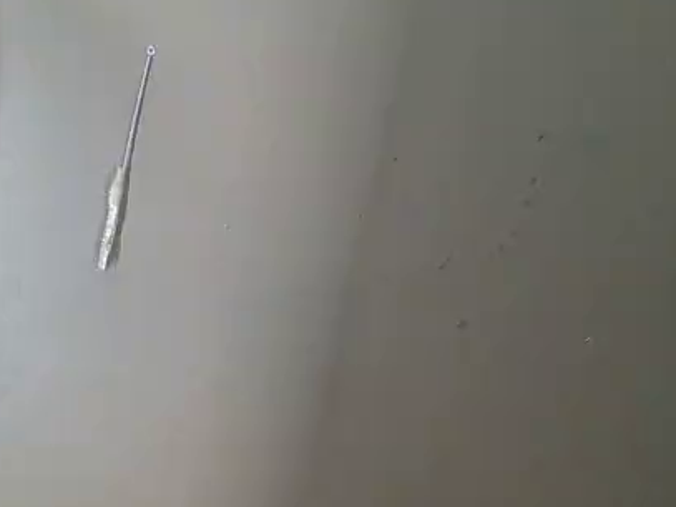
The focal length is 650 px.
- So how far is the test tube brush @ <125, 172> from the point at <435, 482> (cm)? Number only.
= 40.4
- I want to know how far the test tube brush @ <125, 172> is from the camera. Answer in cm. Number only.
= 55.8
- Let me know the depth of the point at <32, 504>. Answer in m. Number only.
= 0.584
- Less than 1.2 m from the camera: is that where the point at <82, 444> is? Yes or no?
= yes
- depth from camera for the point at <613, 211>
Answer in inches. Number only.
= 23.0
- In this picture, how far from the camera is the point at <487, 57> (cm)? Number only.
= 56.6
